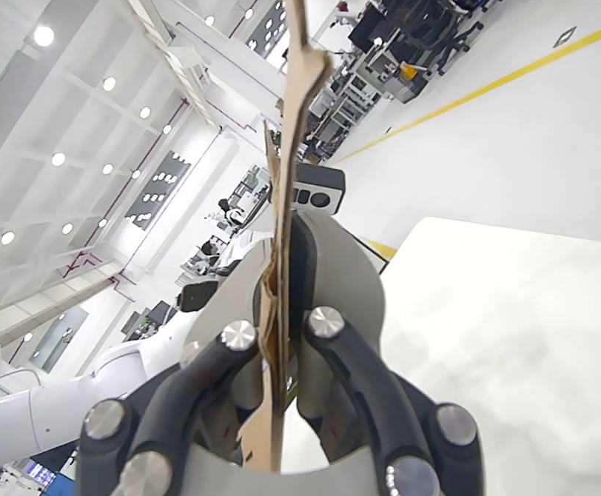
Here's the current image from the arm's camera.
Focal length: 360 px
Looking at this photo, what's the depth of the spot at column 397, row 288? about 0.63m
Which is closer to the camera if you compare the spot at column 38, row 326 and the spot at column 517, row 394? the spot at column 517, row 394
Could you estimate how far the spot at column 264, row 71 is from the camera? about 4.68m
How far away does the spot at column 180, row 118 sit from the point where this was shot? about 6.96m
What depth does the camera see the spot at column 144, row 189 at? about 6.94m
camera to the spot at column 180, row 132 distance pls about 6.95m
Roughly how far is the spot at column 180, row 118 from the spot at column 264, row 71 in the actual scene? about 3.01m
